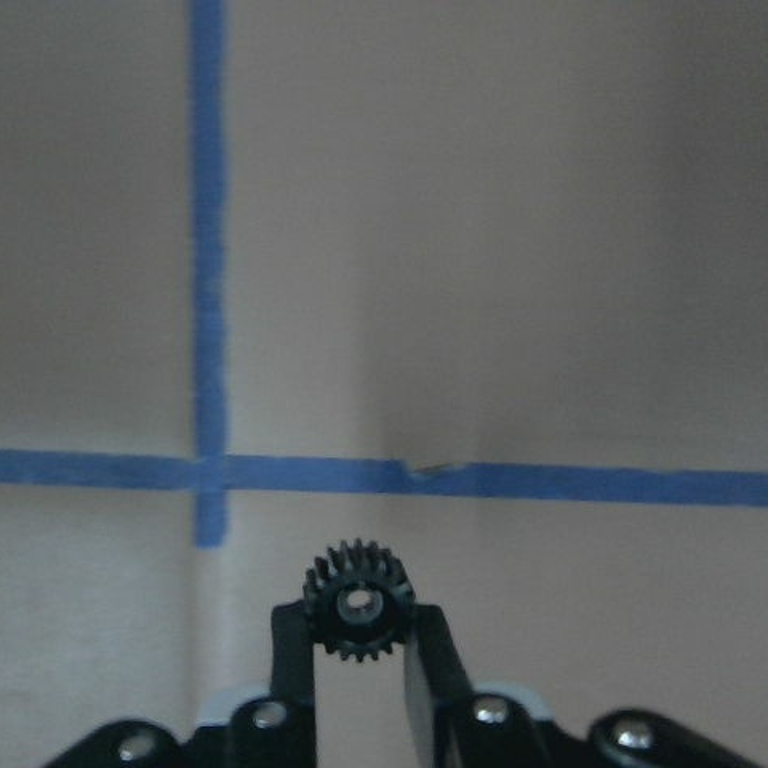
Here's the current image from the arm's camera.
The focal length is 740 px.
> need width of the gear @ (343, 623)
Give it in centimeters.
2.2 cm
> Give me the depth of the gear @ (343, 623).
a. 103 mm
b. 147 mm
b.
